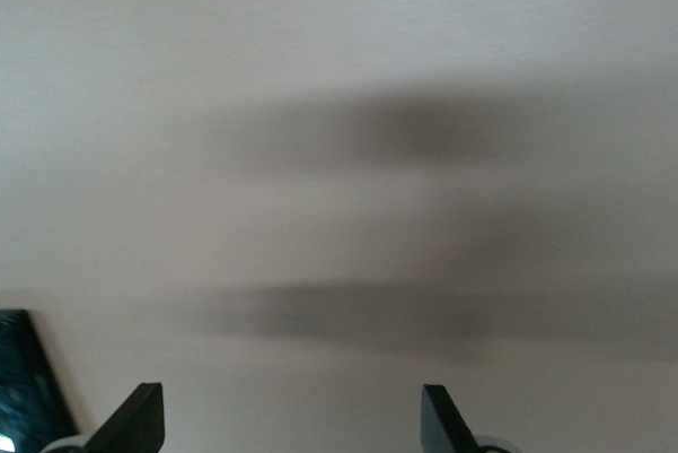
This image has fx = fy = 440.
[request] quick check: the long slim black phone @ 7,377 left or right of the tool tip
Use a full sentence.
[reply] From the hand's current position, the long slim black phone @ 7,377 is to the left.
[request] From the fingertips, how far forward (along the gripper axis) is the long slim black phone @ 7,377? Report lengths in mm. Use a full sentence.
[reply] The approach-axis offset between the TCP and the long slim black phone @ 7,377 is 111 mm.
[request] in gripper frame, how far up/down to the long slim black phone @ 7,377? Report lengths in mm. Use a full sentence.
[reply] In the gripper's frame, the vertical correction needed to align with the long slim black phone @ 7,377 is 44 mm down.
